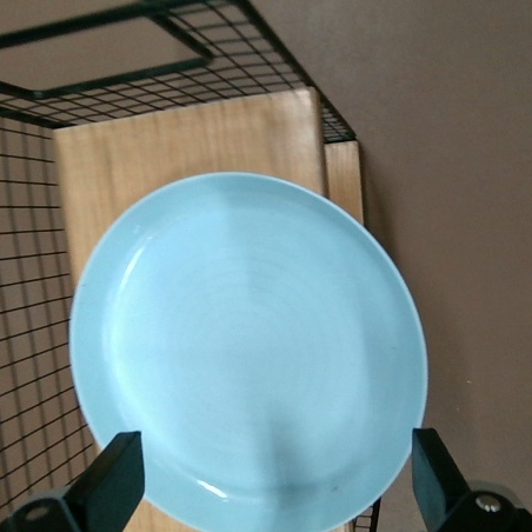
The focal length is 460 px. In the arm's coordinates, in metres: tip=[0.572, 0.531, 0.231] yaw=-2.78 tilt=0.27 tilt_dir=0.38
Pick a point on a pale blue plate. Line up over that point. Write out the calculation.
Pale blue plate: at (246, 331)
Going straight down, the gripper lands at: (316, 380)
Gap right in the image ≈ -0.035 m
Gap up in the image ≈ 0.023 m
Image right, in the arm's axes = (cos(yaw), sin(yaw)) = (cos(-2.78), sin(-2.78)) = (-0.935, -0.354)
Image up, in the arm's axes = (-sin(yaw), cos(yaw)) = (0.354, -0.935)
Move = gap right · image right + gap up · image up = -0.035 · (-0.935, -0.354) + 0.023 · (0.354, -0.935) = (0.041, -0.009) m
Goal = tip + move = (0.572, 0.531) + (0.041, -0.009) = (0.613, 0.522) m
Distance to move = √(0.041² + (-0.009)²) = 0.042 m
Lined up before the move (within 0.02 m)? 0.042 ≥ 0.02, so no
